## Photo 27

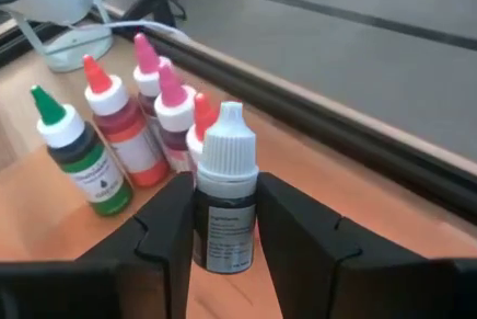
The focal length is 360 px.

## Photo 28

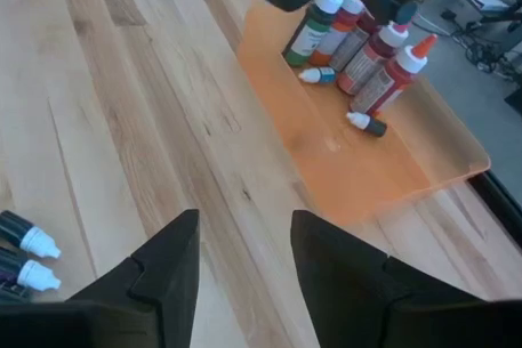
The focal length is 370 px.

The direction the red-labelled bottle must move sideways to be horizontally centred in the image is left.
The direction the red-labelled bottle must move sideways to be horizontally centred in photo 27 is right.
